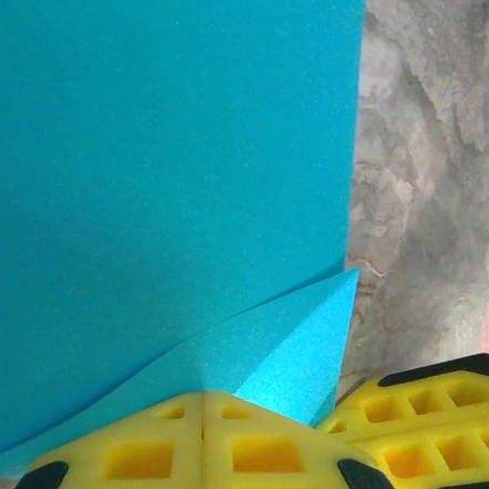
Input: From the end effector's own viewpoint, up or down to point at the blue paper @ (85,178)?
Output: up
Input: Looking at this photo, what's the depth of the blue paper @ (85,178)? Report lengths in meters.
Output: 0.064
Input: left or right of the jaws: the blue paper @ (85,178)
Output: left
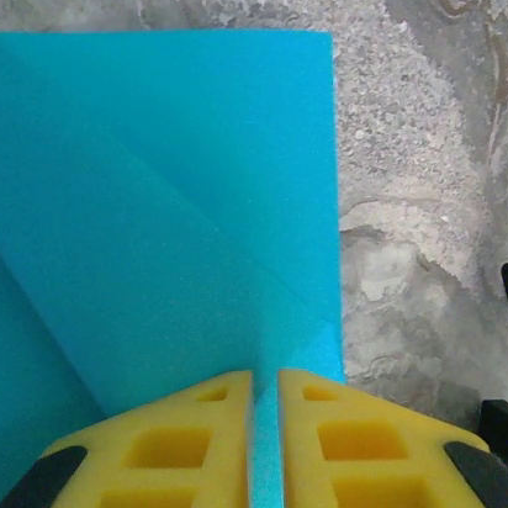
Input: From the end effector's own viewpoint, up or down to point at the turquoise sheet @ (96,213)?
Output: up
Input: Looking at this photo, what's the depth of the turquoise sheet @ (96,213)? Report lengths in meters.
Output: 0.074
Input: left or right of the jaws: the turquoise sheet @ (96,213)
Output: left
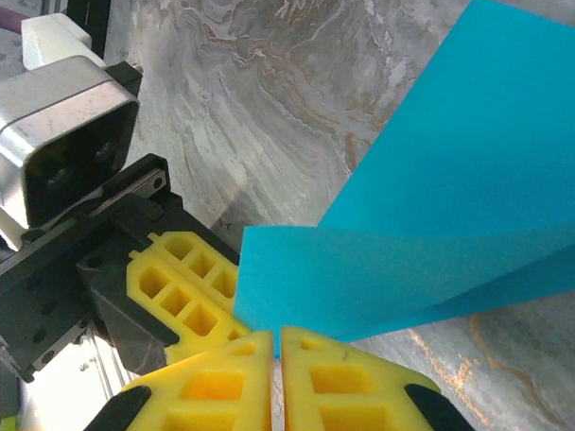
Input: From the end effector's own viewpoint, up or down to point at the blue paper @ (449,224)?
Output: up
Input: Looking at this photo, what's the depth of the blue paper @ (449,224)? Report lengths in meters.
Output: 0.107
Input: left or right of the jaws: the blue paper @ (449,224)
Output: right
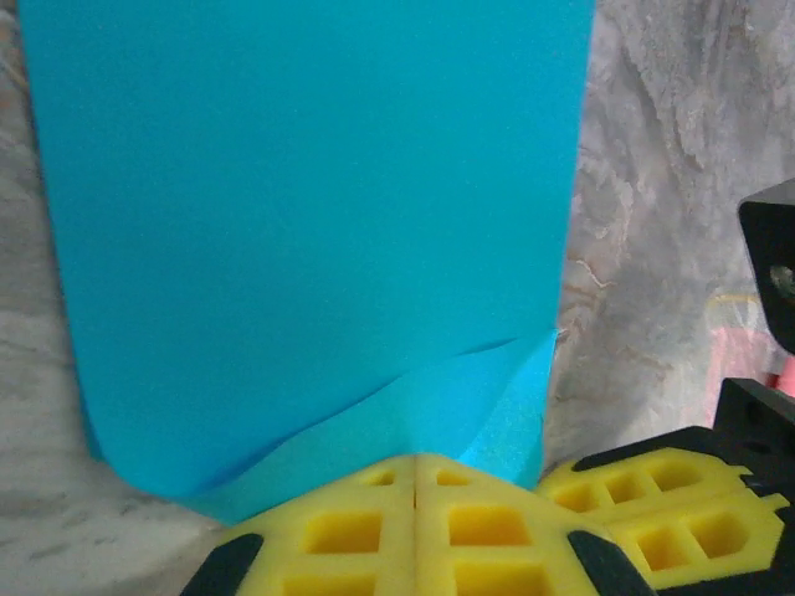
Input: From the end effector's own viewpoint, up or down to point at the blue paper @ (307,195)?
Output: up
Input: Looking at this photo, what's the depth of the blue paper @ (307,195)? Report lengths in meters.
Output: 0.069
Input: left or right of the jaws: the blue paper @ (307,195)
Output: left
